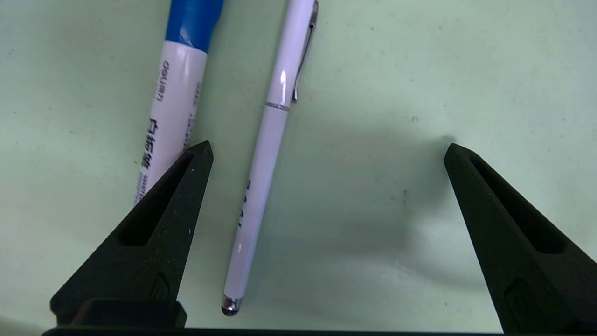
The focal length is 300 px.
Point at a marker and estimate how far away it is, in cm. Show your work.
Pixel: (175, 107)
Opposite edges: (154, 97), (197, 105)
Size in the image = √((197 - 154)² + (105 - 97)²) = 44 px
Physical size ≈ 1.5 cm
Distance from the camera = focal length × physical size / size in the image = 300 × 1.5 / 44 = 10.2 cm
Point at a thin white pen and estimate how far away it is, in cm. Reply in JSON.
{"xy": [268, 154], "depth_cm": 11.4}
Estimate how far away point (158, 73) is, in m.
0.106
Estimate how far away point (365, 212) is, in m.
0.122
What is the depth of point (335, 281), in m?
0.126
